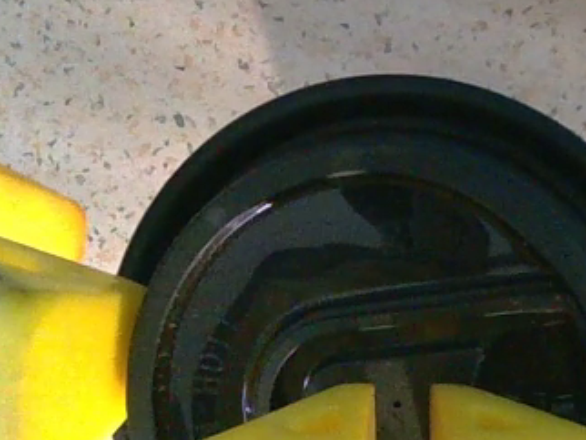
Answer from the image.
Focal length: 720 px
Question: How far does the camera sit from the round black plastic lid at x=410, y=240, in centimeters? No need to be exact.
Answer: Its depth is about 9 cm.

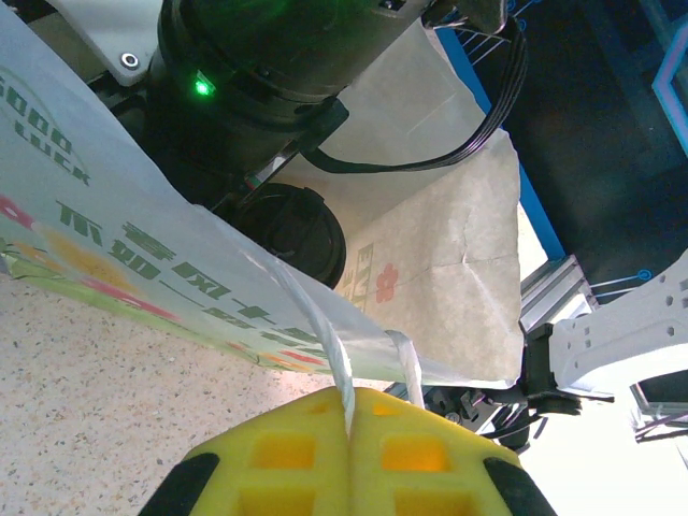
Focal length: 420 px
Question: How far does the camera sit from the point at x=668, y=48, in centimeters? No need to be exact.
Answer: Its depth is about 53 cm.

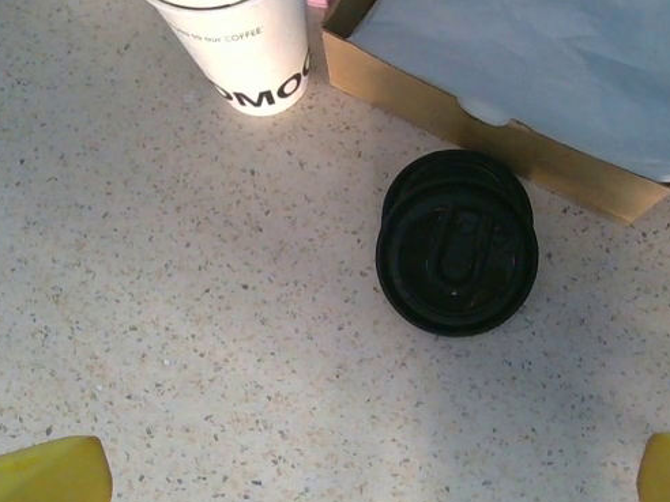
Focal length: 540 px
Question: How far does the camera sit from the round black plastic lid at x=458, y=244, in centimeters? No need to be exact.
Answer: Its depth is about 29 cm.

